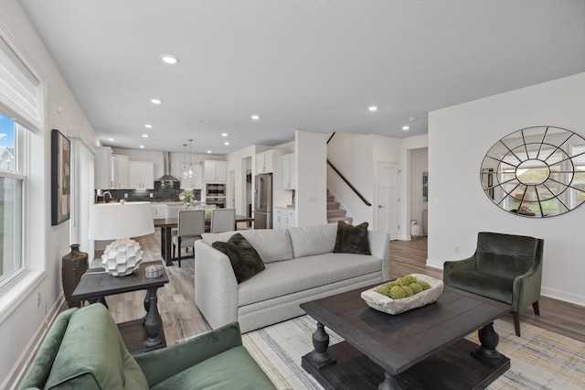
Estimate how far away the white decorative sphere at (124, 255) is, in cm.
216.0
